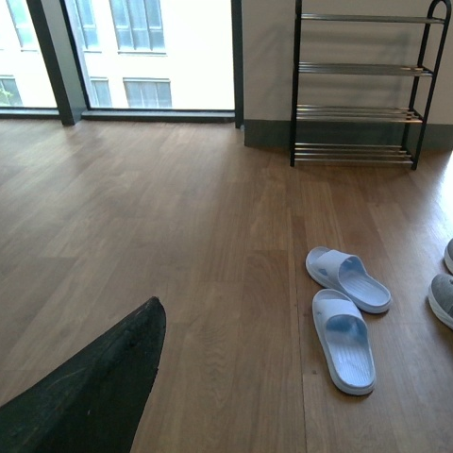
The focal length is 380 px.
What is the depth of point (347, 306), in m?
0.740
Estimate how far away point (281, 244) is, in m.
1.003
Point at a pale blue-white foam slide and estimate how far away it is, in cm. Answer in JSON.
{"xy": [339, 271], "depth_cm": 83.0}
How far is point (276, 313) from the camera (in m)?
0.797
